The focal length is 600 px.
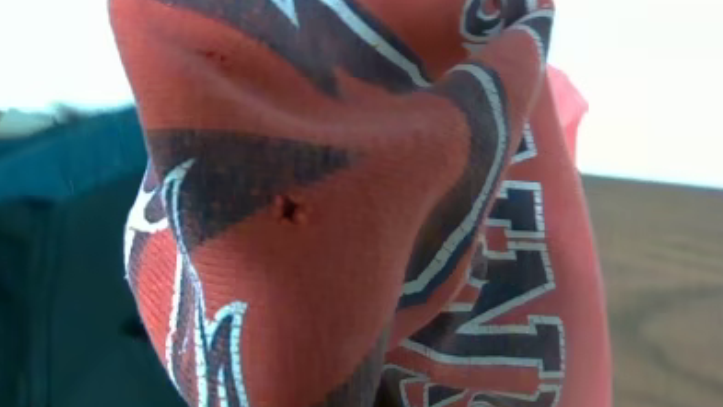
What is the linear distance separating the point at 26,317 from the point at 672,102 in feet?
1.105

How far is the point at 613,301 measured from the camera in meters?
0.369

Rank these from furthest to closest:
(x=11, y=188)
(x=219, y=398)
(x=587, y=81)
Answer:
(x=587, y=81), (x=11, y=188), (x=219, y=398)

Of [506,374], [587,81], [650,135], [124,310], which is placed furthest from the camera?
[650,135]

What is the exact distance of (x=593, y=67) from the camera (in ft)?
1.058

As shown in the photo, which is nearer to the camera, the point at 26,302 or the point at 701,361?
the point at 26,302

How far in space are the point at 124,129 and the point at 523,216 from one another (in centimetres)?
23.2

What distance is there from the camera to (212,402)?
0.067 meters

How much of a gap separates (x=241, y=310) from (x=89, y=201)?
0.755 ft

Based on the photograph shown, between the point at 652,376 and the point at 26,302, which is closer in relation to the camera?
the point at 26,302

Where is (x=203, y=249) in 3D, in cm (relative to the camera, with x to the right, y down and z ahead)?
(-1.8, 0.5, 6.8)

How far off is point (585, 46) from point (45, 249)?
10.94 inches

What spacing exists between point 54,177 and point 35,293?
66mm

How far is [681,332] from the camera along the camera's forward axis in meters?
0.360

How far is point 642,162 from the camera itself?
0.390 m

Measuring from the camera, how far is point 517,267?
127 millimetres

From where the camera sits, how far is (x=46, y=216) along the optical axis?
263mm

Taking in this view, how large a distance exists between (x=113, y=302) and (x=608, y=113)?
28.2 centimetres

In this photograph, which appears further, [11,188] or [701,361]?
[701,361]

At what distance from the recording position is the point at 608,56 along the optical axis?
31.5cm

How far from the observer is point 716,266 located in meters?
0.380

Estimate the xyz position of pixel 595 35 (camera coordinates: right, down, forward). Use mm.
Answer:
(115, -83, 304)

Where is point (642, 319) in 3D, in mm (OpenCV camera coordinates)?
(160, 66, 363)
